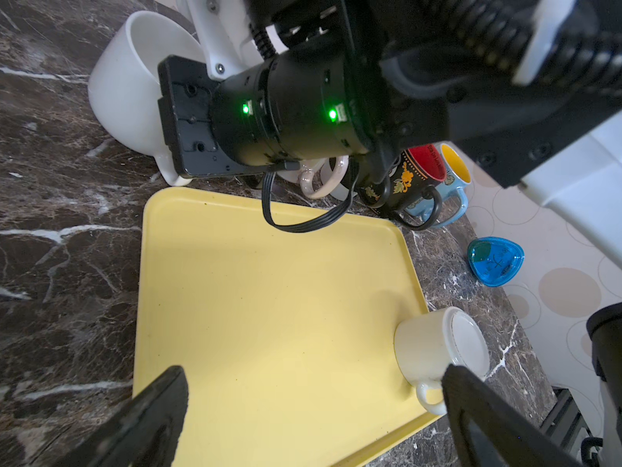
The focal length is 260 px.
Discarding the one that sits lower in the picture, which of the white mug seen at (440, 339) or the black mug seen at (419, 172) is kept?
The black mug.
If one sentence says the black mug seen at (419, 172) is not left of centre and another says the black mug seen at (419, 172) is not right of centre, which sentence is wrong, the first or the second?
The second.
